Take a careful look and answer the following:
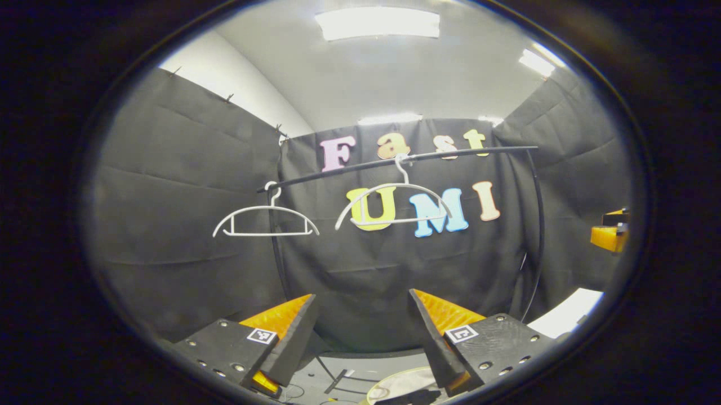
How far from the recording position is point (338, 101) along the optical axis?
2248 millimetres

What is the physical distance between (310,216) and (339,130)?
0.818m

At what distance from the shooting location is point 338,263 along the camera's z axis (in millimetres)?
1044

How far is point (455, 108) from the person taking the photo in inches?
80.49

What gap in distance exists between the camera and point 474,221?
0.942 metres

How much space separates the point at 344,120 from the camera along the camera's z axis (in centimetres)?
269.5

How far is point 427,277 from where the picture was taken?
0.934 metres

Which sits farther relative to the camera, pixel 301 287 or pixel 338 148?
pixel 338 148

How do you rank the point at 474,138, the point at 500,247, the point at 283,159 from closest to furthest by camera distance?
the point at 500,247 → the point at 474,138 → the point at 283,159

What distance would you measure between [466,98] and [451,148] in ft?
5.524

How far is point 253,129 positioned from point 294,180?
0.965 m

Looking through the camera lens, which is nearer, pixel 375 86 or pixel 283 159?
pixel 283 159

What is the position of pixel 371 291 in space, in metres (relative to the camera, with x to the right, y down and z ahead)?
(0.077, 0.589, 0.969)

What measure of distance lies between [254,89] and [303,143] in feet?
3.638

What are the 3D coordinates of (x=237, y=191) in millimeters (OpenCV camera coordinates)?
(-720, -91, 901)

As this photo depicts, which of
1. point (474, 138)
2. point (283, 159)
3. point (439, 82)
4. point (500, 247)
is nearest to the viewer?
point (500, 247)

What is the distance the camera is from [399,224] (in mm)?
1048

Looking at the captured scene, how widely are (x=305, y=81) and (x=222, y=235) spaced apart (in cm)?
229.2

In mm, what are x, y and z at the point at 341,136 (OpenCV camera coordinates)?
(-136, -615, 1337)

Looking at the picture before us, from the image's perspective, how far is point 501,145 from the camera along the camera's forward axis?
3.209 ft

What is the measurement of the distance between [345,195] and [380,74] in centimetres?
190.0

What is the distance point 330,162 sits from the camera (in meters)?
1.296

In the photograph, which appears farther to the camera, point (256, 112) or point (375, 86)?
point (375, 86)
